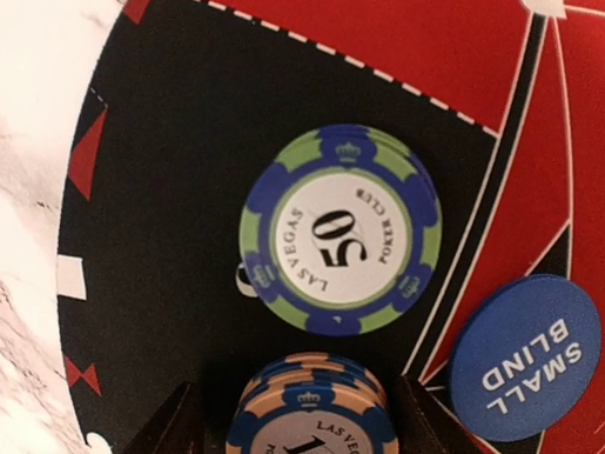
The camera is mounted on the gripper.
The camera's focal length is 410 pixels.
> To line the hand up with the smooth blue small blind disc at [526, 358], how far left or right, and how far up or down? Use a full sentence.
Along its own axes, the gripper should go toward the smooth blue small blind disc at [526, 358] by 6.0 centimetres right and 1.1 centimetres up.
